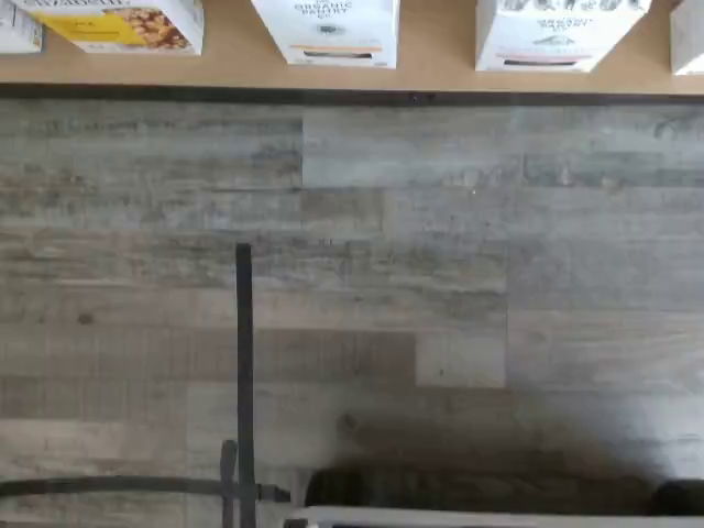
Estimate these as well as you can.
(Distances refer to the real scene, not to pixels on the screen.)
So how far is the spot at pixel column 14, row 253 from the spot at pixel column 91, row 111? Around 20.1 cm, point to point.
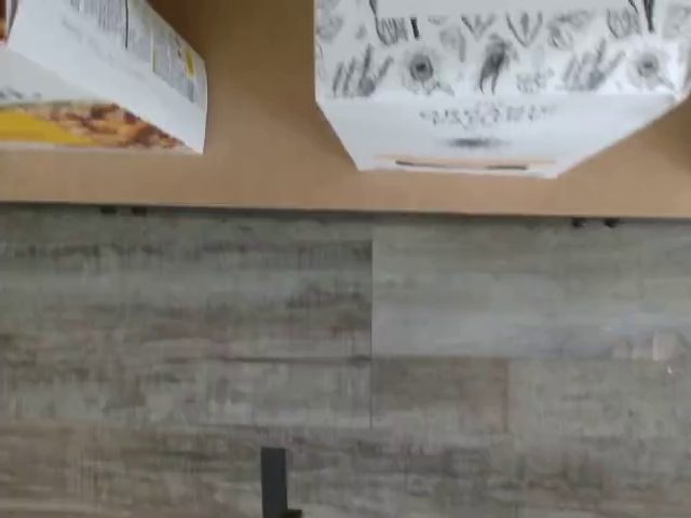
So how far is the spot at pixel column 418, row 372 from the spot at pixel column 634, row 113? Around 27.7 cm, point to point.
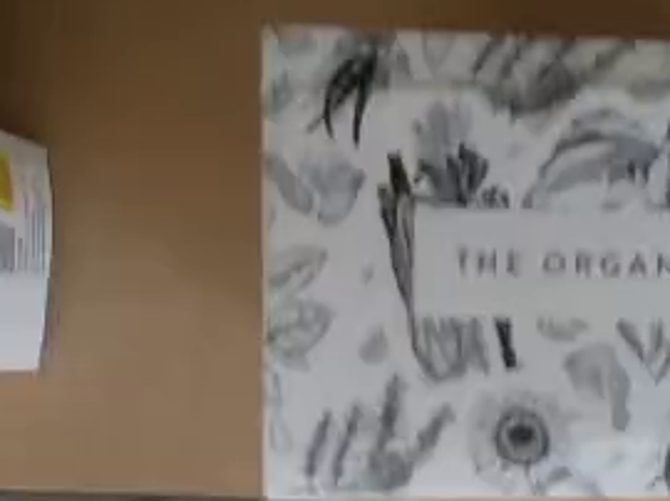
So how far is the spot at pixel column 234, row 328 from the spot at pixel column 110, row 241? Around 3.9 cm, point to point.
